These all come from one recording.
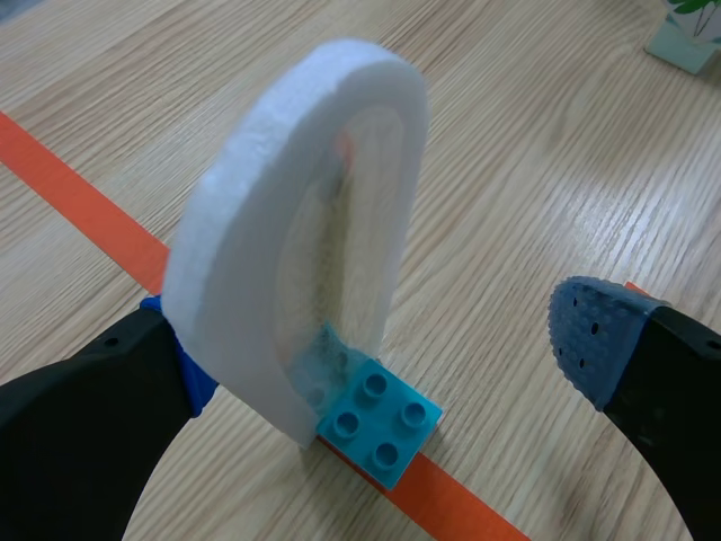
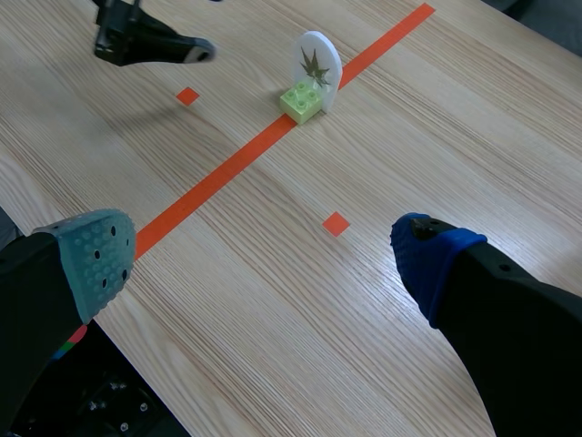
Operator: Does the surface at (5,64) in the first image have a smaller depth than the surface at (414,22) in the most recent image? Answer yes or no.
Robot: yes
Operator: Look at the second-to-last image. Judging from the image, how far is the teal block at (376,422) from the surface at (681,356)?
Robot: 9.2 cm
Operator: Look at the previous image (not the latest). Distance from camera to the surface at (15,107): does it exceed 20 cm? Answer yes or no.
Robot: yes
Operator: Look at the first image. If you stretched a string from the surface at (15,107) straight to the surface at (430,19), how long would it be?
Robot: 24.8 cm
